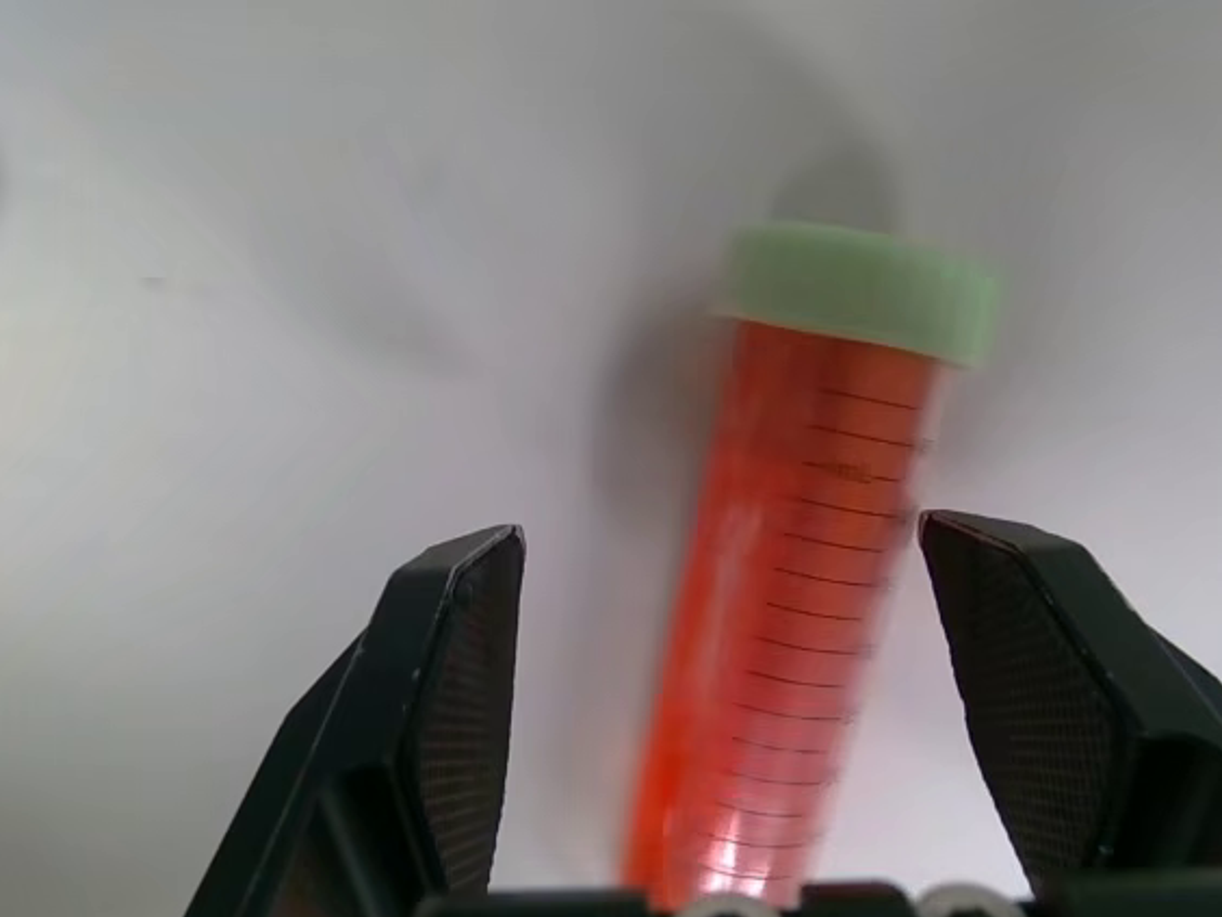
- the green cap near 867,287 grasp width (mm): 12
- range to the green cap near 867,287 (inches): 3.7
